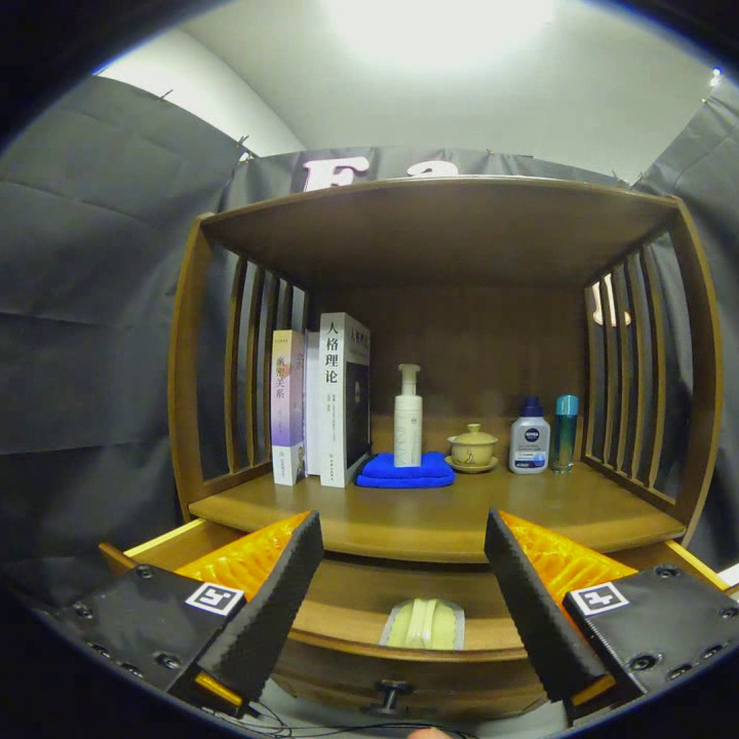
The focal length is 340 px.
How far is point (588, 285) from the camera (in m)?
0.540
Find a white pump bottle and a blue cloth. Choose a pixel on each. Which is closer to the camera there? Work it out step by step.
White pump bottle: at (405, 401), depth ≈ 50.6 cm
Blue cloth: at (383, 475), depth ≈ 44.0 cm
Compare the depths: 44.0 < 50.6
Answer: blue cloth
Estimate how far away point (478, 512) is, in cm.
35.0
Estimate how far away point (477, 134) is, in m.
1.830
